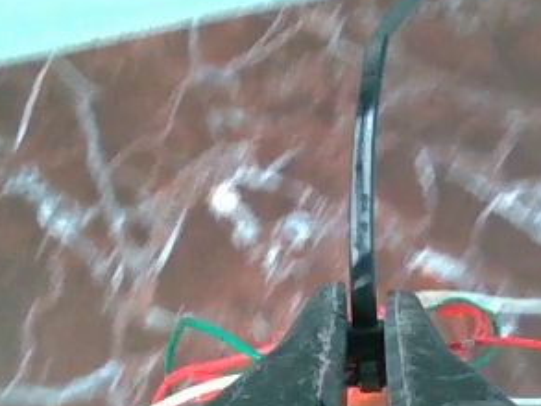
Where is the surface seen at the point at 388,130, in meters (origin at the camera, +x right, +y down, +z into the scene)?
(0.092, -0.056, 0.555)

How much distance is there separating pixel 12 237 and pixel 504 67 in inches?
15.92

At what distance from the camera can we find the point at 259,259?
0.484 meters

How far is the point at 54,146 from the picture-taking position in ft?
1.782

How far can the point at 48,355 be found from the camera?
1.460 feet

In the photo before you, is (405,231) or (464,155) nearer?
(405,231)

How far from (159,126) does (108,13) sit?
16.0 cm

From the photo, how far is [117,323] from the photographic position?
0.457m

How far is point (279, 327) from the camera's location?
17.89 inches

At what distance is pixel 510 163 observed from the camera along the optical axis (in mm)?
536

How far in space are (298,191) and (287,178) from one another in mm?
14

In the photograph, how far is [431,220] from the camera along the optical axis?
0.503 meters

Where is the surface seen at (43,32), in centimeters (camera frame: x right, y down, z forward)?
(-19.1, -14.5, 65.1)

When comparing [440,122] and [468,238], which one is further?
[440,122]

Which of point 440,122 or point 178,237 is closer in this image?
point 178,237

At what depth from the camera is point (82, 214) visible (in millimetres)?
507

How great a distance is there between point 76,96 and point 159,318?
0.204 m

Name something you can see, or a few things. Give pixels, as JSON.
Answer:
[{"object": "black zip tie", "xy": [368, 163]}]
